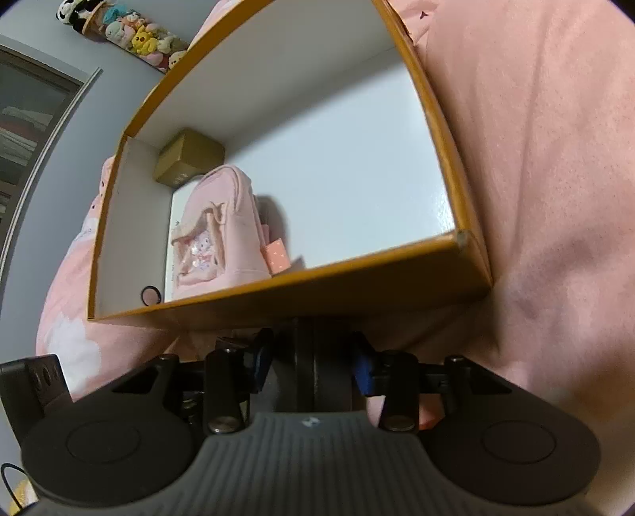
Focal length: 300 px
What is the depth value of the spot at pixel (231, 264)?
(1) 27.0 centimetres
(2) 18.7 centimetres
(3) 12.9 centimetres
2
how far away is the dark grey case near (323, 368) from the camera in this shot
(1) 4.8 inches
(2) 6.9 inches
1
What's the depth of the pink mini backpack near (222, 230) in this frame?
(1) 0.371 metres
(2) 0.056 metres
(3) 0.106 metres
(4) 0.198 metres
4
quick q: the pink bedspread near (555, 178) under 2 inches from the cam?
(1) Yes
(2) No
2
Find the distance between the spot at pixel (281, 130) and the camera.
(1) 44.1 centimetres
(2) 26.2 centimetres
2
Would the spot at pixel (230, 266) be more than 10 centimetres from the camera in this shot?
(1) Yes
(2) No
1
